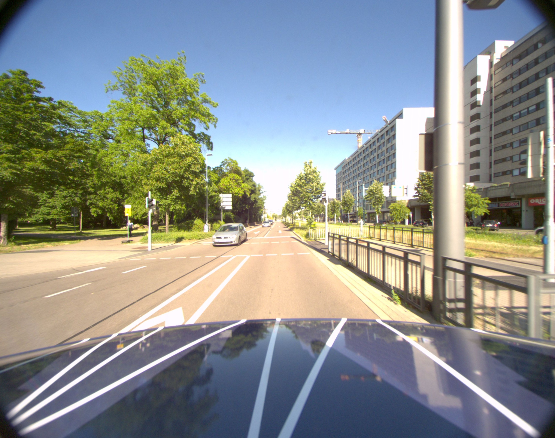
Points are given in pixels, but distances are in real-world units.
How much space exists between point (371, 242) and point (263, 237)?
937 centimetres

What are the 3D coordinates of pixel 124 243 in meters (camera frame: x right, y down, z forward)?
(-11.63, 1.71, 14.76)

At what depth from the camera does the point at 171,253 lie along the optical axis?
36.3ft

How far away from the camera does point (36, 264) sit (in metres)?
8.56

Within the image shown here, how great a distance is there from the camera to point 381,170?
66.9 m

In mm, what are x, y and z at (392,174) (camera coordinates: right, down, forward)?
(35137, -14506, 60152)

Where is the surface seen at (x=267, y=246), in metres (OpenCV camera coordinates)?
(-0.69, 1.65, 12.77)

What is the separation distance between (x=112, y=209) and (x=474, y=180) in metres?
78.2

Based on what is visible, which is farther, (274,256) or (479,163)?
(479,163)

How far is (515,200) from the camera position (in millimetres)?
29236

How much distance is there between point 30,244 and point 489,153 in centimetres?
7393

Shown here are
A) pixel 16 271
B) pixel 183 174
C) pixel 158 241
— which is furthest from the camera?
pixel 183 174

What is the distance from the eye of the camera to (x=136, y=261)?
9094 mm

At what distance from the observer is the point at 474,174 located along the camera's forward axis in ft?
145

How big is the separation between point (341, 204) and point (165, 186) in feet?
111

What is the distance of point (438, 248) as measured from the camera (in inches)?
107

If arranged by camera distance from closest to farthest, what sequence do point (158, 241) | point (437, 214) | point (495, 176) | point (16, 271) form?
point (437, 214) < point (16, 271) < point (158, 241) < point (495, 176)

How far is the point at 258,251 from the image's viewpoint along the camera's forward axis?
35.2 ft

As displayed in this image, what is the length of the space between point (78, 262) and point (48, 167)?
7663 millimetres

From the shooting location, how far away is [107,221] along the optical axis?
4721cm

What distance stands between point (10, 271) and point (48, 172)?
9.09 meters

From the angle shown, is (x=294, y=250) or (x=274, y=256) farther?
(x=294, y=250)

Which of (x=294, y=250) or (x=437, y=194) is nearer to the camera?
(x=437, y=194)
